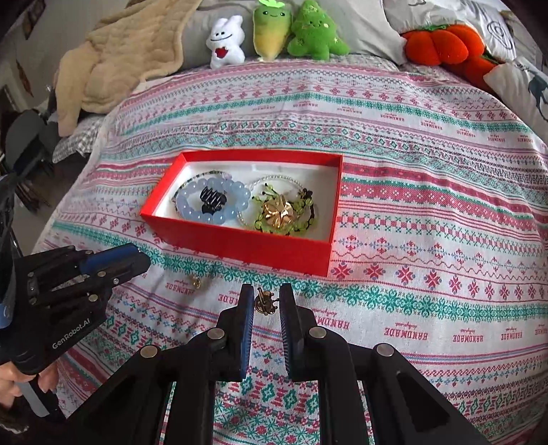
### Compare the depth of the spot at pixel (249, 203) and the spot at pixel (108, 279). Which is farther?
spot at pixel (249, 203)

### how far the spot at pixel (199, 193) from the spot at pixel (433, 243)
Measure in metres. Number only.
0.239

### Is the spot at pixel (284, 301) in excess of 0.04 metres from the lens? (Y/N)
Y

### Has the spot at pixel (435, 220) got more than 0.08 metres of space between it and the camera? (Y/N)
Y

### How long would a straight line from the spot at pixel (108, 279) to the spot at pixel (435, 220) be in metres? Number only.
0.290

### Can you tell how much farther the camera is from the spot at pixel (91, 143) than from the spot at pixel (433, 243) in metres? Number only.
0.428

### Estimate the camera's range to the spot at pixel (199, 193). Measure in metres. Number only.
0.215

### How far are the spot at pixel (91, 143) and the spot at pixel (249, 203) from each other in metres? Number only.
0.852

